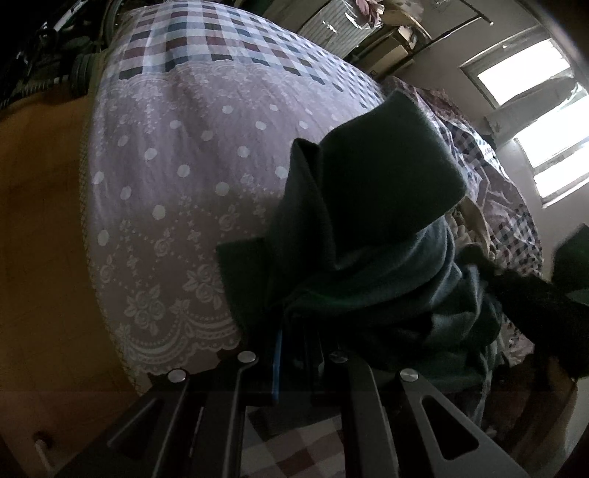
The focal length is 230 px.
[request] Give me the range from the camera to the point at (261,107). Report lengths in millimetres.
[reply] Estimated at 154 millimetres.
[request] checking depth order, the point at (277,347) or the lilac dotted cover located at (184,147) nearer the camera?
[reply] Going with the point at (277,347).
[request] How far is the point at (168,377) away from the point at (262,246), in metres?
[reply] I'd say 0.085 metres.
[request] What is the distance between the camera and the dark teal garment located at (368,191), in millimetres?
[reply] The dark teal garment located at (368,191) sits about 82 millimetres away.
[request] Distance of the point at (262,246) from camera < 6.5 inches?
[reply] yes
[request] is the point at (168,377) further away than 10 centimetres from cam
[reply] no
